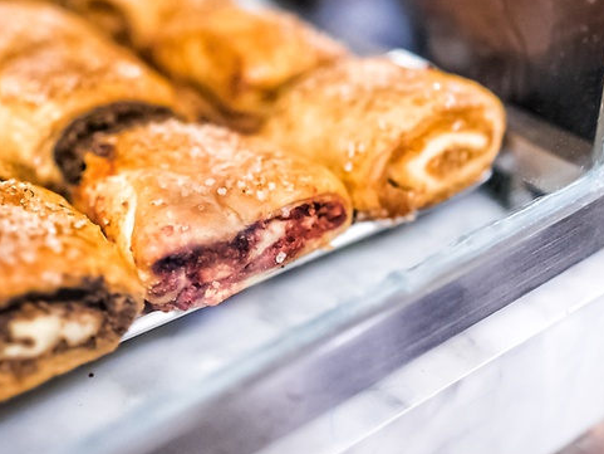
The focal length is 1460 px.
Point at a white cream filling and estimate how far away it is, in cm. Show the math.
Location: (49, 333)
Endpoints: (0, 350), (101, 321)
Span in the image = sqrt((101 - 0)^2 + (350 - 321)^2) = 105 px
True span: about 2.6 cm
Distance = focal length * true span / span in the image = 1460 * 2.6 / 105 = 36.2 cm
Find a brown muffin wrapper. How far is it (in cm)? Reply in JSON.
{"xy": [540, 33], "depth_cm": 44.1}
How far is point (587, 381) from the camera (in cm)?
42.1
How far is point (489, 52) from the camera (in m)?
0.47
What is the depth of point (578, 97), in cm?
42.2
